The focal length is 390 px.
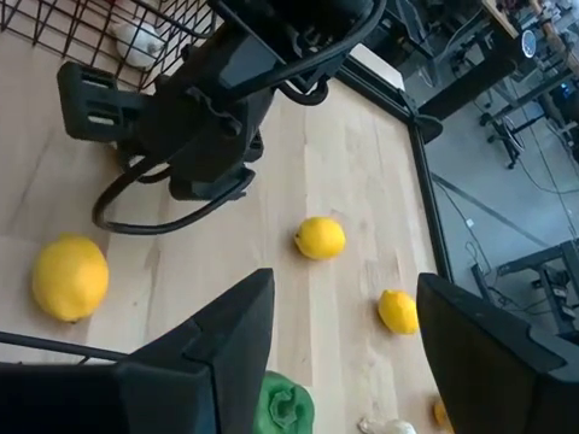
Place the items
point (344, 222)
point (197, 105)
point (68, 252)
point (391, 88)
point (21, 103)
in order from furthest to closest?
point (391, 88)
point (344, 222)
point (21, 103)
point (68, 252)
point (197, 105)

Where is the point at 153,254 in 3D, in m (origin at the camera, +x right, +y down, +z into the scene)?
(-0.131, 0.037, 0.386)

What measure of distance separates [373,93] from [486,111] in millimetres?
3947

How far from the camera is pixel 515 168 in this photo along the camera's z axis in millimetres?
4236

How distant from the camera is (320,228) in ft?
1.580

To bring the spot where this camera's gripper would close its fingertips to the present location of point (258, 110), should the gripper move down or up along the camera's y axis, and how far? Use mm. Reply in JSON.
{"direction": "up", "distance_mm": 82}

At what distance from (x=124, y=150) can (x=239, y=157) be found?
0.461ft

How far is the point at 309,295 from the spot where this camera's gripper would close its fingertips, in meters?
0.386

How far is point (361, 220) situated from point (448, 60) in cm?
359.5

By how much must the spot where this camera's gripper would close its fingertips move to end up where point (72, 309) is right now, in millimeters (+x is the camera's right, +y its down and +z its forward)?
(-176, 49, 186)

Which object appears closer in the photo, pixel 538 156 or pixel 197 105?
pixel 197 105

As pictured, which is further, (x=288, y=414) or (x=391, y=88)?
(x=391, y=88)

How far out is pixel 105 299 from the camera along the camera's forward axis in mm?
344

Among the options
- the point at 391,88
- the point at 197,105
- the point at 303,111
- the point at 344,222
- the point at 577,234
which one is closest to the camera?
the point at 197,105

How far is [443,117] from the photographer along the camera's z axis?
2.114 m

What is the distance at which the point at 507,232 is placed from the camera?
3320mm

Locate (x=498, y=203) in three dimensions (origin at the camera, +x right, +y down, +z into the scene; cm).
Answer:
(192.4, -12.8, 346.4)

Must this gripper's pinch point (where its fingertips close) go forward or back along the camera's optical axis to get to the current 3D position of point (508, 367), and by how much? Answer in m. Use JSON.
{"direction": "back", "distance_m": 0.045}

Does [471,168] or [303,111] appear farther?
[471,168]

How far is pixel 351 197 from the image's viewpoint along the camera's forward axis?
2.048 feet

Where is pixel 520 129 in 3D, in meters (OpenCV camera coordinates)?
(2.536, -0.961, 4.116)

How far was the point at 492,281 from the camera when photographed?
277.5cm

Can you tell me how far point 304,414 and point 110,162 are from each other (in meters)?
0.301

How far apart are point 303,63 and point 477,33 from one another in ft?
12.908

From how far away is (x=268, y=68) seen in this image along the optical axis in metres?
0.231

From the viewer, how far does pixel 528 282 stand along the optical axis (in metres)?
3.127

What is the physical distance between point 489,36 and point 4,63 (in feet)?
13.022
